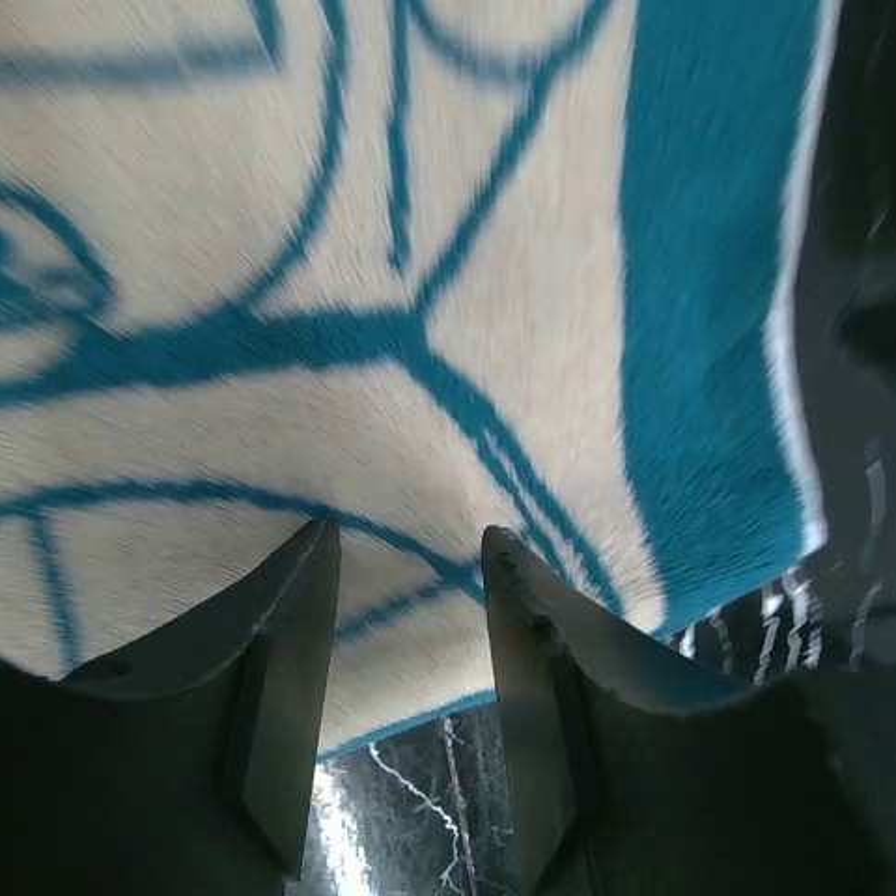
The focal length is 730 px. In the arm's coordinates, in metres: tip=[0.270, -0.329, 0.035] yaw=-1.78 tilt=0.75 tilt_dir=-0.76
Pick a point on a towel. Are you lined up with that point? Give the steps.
Towel: pixel (195, 279)
Going straight down, the gripper lands at: (409, 548)
Error right in the image ≈ -0.039 m
Error up in the image ≈ 0.053 m
Image right, in the arm's axes = (cos(yaw), sin(yaw)) = (cos(-1.78), sin(-1.78)) = (-0.208, -0.978)
Image up, in the arm's axes = (-sin(yaw), cos(yaw)) = (0.978, -0.208)
Move = error right · image right + error up · image up = -0.039 · (-0.208, -0.978) + 0.053 · (0.978, -0.208) = (0.060, 0.027) m
New position = tip + move = (0.270, -0.329) + (0.060, 0.027) = (0.330, -0.302) m
Length of the move = √(0.060² + 0.027²) = 0.066 m
Lined up (within 0.02 m)? 0.066 ≥ 0.02, so no
